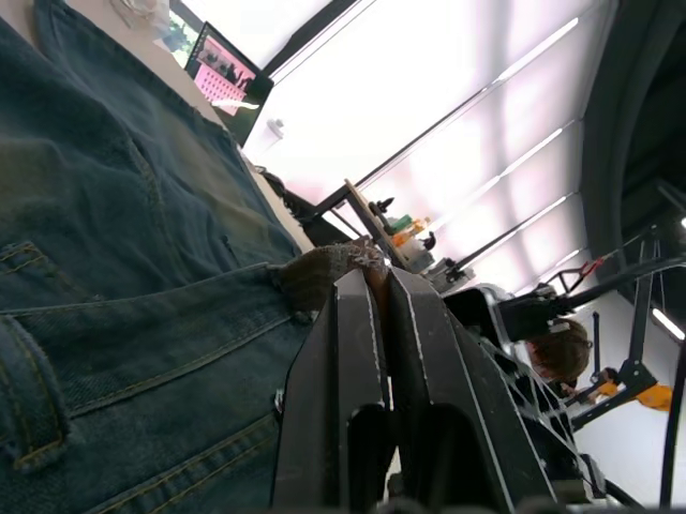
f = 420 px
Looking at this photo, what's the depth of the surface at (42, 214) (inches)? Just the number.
7.2
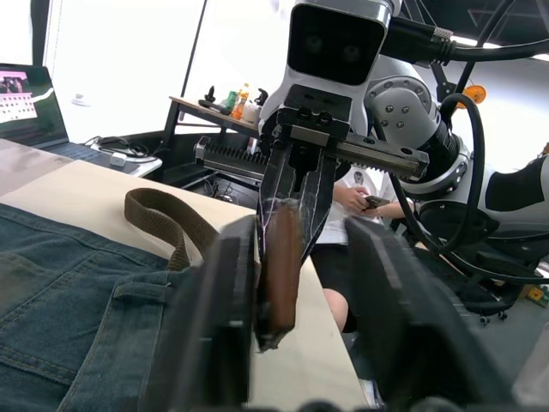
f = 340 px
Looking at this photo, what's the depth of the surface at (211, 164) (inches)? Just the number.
7.3
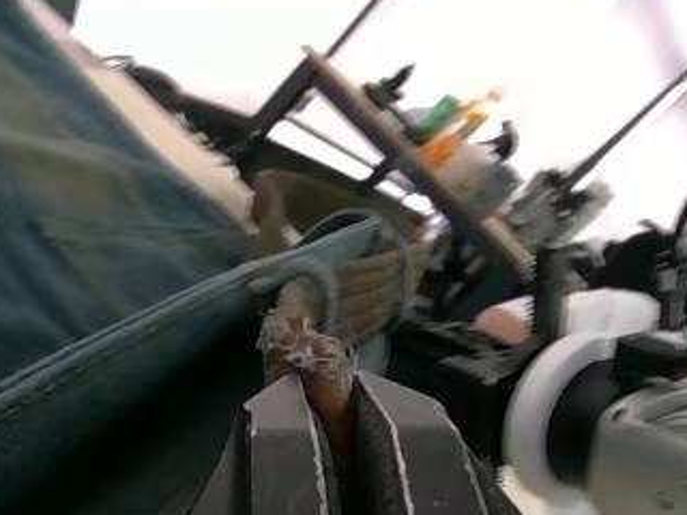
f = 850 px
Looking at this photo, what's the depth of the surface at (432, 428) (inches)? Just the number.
3.1
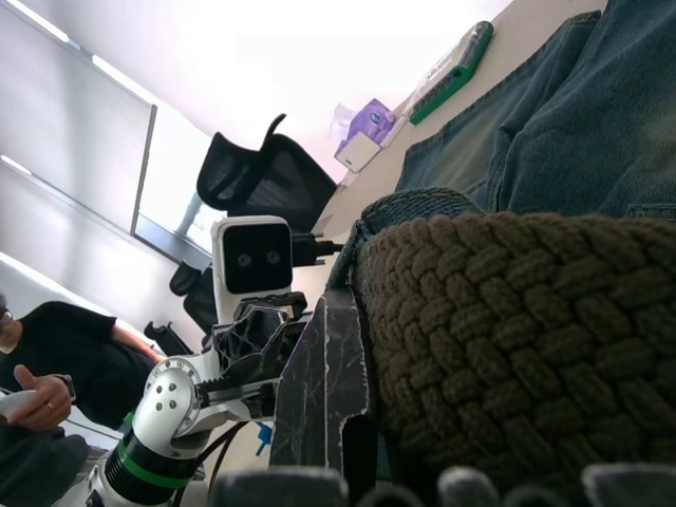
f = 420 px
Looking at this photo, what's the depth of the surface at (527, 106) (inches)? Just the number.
12.2
